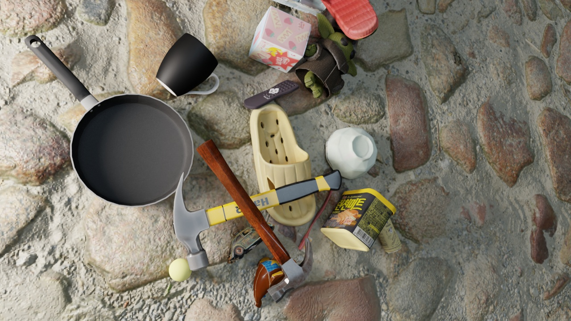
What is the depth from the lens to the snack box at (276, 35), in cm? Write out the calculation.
Opposite edges: (291, 15), (269, 66)
Real size across the view ≈ 11.5 cm
Size in the image = sqrt((291 - 269)^2 + (66 - 15)^2) = 56 px
Focal length ≈ 410 px
Depth = focal length * real size / size in the image = 410 * 11.5 / 56 = 84.2 cm
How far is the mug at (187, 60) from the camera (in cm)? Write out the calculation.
Opposite edges: (187, 33), (187, 94)
Real size across the view ≈ 11.7 cm
Size in the image = 94 - 33 = 61 px
Depth = focal length * real size / size in the image = 410 * 11.7 / 61 = 78.6 cm
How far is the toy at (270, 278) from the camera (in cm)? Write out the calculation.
Opposite edges: (282, 269), (254, 303)
Real size across the view ≈ 8.5 cm
Size in the image = sqrt((282 - 254)^2 + (303 - 269)^2) = 44 px
Depth = focal length * real size / size in the image = 410 * 8.5 / 44 = 79.2 cm
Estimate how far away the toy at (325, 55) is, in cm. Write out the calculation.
Opposite edges: (320, 13), (316, 98)
Real size across the view ≈ 18.1 cm
Size in the image = sqrt((320 - 316)^2 + (98 - 13)^2) = 85 px
Depth = focal length * real size / size in the image = 410 * 18.1 / 85 = 87.3 cm
